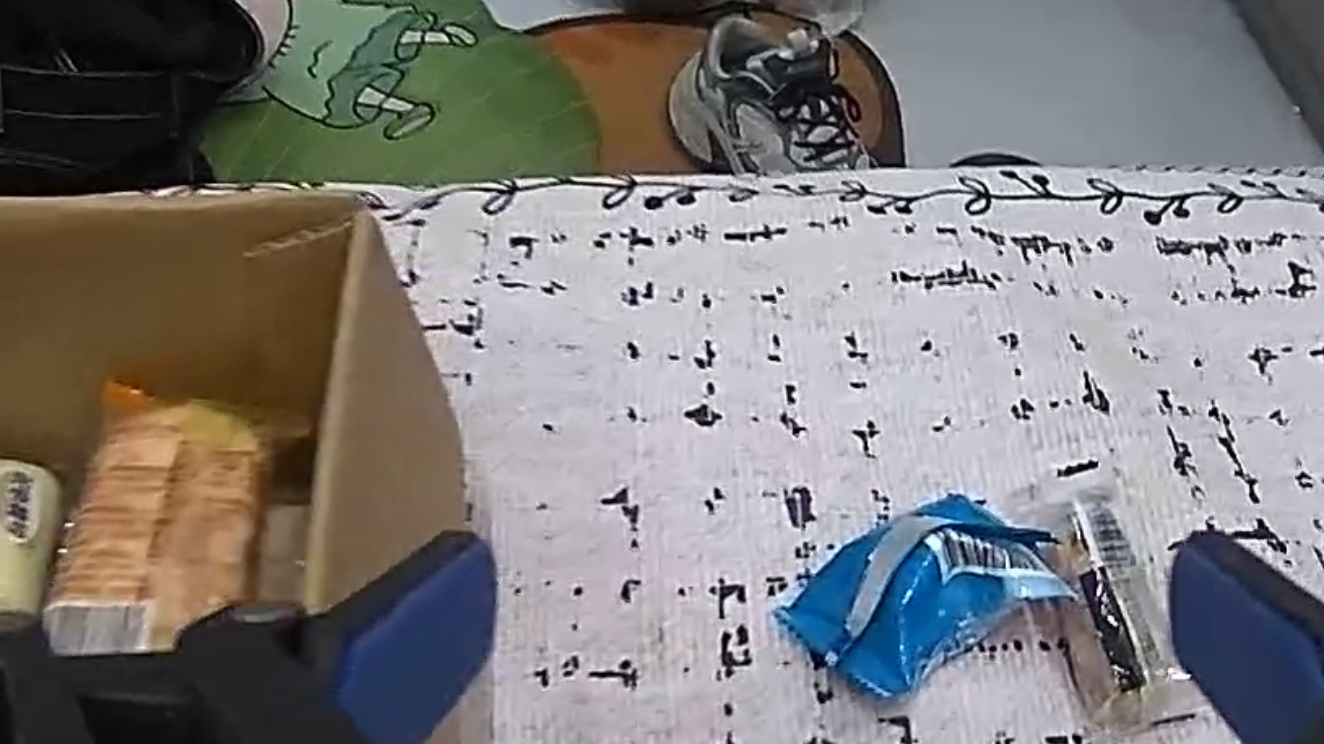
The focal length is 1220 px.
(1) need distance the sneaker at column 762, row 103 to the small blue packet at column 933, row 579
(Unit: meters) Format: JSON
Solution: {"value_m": 0.731}
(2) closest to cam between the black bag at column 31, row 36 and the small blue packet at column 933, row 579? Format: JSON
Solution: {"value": "small blue packet"}
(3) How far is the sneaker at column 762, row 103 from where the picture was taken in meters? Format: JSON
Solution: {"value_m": 0.949}
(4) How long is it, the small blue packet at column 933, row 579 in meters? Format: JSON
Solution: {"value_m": 0.053}
